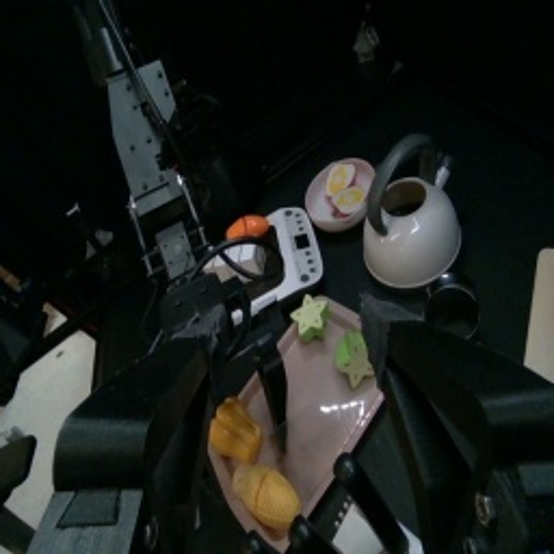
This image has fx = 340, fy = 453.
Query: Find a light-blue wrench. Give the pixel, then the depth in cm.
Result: No light-blue wrench in view, so I can't say.
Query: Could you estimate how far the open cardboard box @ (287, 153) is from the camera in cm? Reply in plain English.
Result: I don't see the open cardboard box anywhere in the frame.
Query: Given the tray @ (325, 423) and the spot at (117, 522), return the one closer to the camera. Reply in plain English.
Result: The spot at (117, 522) is closer.
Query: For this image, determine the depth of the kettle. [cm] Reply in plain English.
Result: Looks like 40.7 cm.
